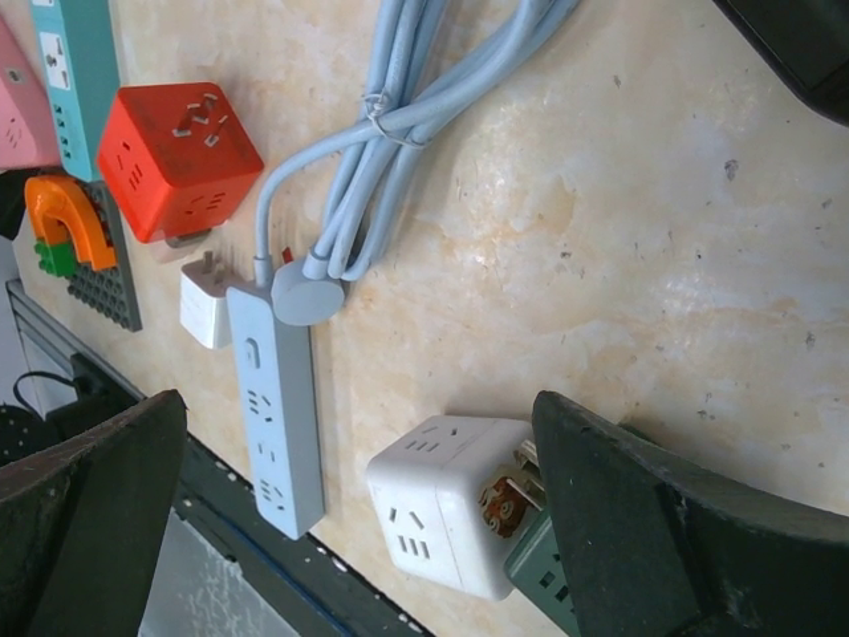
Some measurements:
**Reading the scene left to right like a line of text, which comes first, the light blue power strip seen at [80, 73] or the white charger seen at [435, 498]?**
the light blue power strip

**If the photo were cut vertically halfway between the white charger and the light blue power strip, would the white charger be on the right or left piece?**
right

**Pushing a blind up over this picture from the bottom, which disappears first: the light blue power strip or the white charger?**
the white charger

